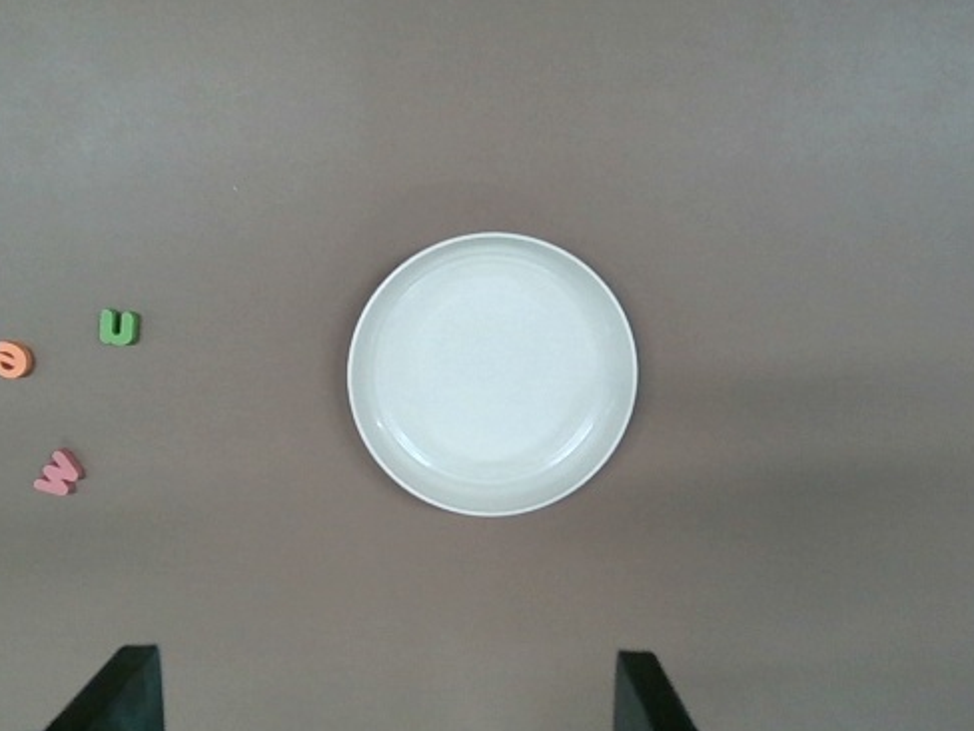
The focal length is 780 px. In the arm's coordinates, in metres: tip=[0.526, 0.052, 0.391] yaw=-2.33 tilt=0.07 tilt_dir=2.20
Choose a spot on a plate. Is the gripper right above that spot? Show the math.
Plate: at (491, 354)
Going straight down, the gripper lands at: (432, 367)
Offset right in the image: about 0.042 m
Offset up in the image: about 0.008 m
Image right, in the arm's axes = (cos(yaw), sin(yaw)) = (cos(-2.33), sin(-2.33)) = (-0.688, -0.725)
Image up, in the arm's axes = (-sin(yaw), cos(yaw)) = (0.725, -0.688)
Move = offset right * image right + offset up * image up = 0.042 * (-0.688, -0.725) + 0.008 * (0.725, -0.688) = (-0.023, -0.036) m
Goal = tip + move = (0.526, 0.052) + (-0.023, -0.036) = (0.503, 0.016) m
Distance to move = sqrt((-0.023)^2 + (-0.036)^2) = 0.043 m
Lined up (within 0.02 m)? 0.043 >= 0.02, so no
